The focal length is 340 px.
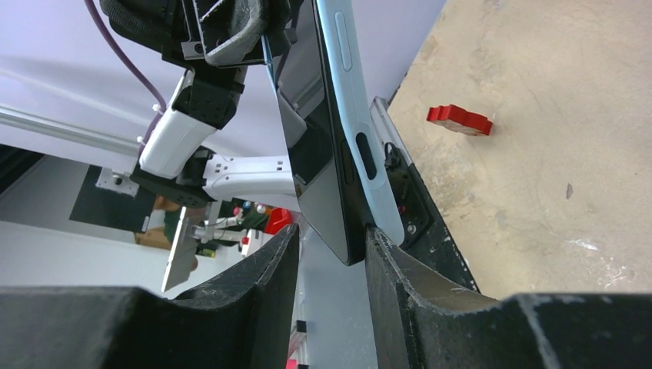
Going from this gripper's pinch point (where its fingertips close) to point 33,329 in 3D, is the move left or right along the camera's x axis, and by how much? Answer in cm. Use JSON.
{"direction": "left", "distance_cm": 2.7}

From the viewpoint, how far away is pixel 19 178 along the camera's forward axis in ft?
9.73

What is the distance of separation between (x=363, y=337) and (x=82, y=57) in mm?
842

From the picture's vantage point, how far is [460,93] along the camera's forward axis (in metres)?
0.49

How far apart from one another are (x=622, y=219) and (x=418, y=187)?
28.6 centimetres

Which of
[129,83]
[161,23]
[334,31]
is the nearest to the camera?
[334,31]

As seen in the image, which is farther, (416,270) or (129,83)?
(129,83)

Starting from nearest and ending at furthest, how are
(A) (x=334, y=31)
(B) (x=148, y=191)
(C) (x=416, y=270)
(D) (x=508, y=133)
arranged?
(C) (x=416, y=270)
(A) (x=334, y=31)
(D) (x=508, y=133)
(B) (x=148, y=191)

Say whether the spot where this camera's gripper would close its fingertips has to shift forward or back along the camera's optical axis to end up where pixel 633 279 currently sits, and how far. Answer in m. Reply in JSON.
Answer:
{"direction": "forward", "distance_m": 0.096}

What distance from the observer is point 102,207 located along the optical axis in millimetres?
1101

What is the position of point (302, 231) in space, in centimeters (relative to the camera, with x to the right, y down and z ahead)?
(-9.7, 13.8, 109.8)

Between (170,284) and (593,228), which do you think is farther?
(170,284)

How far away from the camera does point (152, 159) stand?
1.505 ft

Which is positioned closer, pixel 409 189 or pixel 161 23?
pixel 161 23

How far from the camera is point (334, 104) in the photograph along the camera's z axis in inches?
5.57

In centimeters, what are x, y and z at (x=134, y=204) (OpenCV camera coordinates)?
(-68.9, 5.2, 115.2)

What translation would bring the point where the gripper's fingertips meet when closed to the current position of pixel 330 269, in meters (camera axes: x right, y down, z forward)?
(-0.003, 0.162, 0.635)

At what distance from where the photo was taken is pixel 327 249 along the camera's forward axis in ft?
2.74

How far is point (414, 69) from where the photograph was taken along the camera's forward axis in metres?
0.64

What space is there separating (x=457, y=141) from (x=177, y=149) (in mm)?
383

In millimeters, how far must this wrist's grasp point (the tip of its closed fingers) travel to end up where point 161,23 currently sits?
247

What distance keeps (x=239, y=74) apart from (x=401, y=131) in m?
0.38

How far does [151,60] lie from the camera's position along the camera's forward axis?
0.73 metres

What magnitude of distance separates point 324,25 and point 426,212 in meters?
0.39

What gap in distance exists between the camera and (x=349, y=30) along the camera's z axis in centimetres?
13.7

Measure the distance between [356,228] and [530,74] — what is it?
1.147 feet

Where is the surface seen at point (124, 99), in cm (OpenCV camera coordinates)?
(-51.2, -22.0, 81.3)
